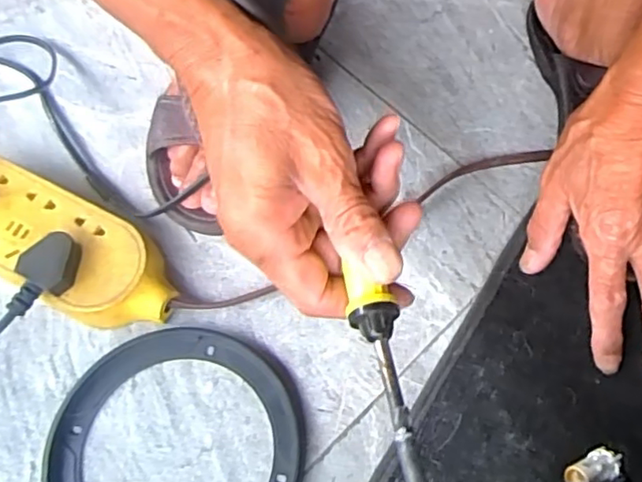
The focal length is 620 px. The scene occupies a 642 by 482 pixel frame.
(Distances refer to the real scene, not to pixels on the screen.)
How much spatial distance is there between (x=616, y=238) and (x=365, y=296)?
0.18 m

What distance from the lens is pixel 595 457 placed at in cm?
27.0

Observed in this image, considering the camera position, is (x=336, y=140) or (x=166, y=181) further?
(x=166, y=181)

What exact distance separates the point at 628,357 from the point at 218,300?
0.904 ft

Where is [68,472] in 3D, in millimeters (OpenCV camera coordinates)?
(-157, 145, 395)

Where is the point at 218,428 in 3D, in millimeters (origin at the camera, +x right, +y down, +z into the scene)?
(-66, 121, 404)

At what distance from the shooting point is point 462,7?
525 millimetres

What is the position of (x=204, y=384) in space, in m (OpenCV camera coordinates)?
(-0.076, 0.095, 0.416)

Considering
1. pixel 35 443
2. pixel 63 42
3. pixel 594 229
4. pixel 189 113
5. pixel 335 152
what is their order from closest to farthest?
pixel 335 152
pixel 594 229
pixel 35 443
pixel 189 113
pixel 63 42

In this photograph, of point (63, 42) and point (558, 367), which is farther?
point (63, 42)

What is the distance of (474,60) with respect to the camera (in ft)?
1.65

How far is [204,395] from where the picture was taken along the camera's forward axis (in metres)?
0.41

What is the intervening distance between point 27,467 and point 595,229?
382 millimetres

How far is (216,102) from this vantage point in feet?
0.92

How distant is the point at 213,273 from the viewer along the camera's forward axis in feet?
1.47

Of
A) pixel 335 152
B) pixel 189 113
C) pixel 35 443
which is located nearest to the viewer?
pixel 335 152

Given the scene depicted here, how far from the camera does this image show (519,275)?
41.9cm

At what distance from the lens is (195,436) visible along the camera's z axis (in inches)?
15.87

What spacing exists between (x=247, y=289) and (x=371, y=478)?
6.02 inches

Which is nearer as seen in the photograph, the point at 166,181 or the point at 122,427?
the point at 122,427

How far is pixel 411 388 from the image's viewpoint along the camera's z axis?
405 millimetres

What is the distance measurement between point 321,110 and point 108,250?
0.701 ft

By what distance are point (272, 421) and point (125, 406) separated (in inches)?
3.85
